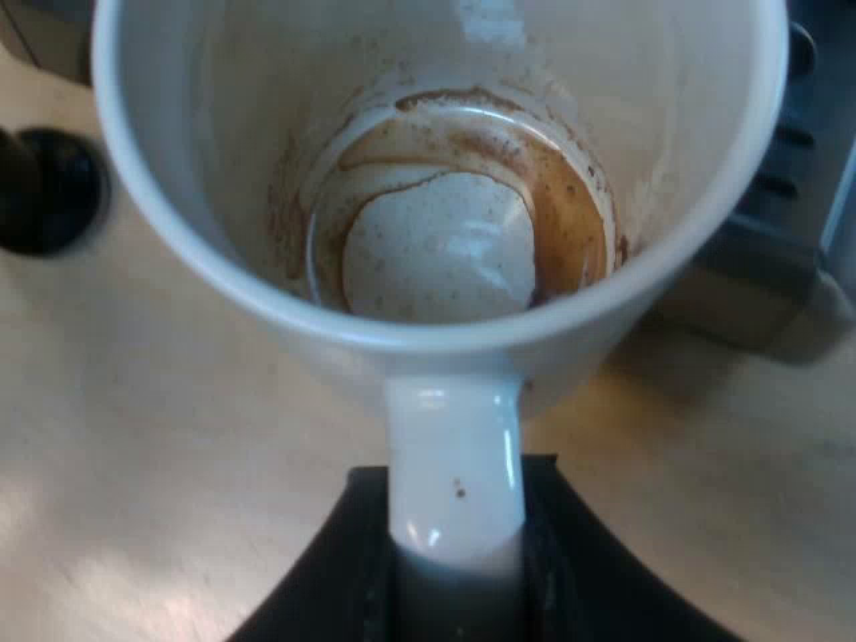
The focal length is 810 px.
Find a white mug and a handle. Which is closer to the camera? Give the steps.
White mug: at (666, 87), depth: about 12.6 cm
Handle: at (456, 482), depth: about 9.3 cm
Compare the depths: 9.3 < 12.6
Closer: handle
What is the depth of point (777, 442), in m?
0.288
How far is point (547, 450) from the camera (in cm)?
29.3
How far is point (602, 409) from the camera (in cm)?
29.4
